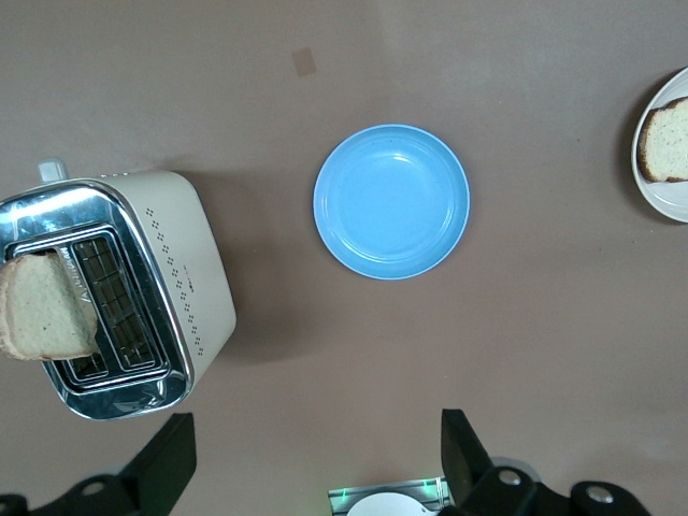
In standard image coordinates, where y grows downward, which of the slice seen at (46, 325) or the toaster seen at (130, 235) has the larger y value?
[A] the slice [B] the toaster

A

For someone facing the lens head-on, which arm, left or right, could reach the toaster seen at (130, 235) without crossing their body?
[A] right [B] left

A

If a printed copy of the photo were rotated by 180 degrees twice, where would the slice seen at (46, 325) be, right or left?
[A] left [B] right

A

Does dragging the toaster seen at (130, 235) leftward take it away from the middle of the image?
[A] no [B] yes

B

